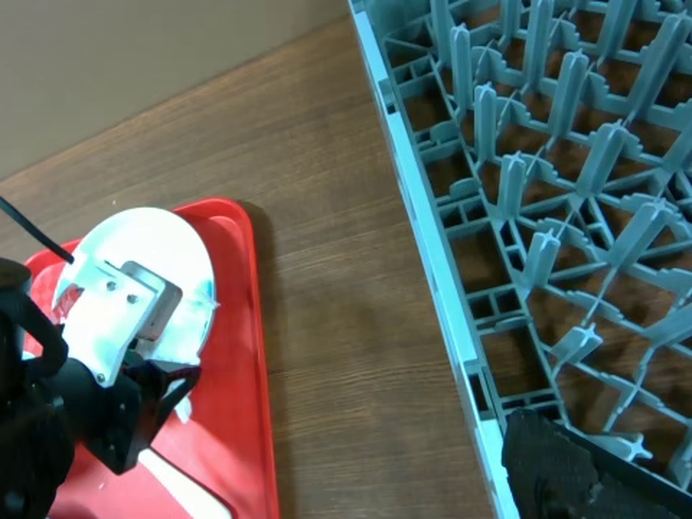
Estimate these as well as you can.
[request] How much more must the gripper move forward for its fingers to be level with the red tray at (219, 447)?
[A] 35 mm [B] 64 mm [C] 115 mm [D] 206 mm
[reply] [D] 206 mm
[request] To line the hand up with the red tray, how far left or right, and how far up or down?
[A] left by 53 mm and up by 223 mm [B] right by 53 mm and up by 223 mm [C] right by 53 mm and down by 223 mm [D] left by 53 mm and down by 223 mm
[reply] [D] left by 53 mm and down by 223 mm
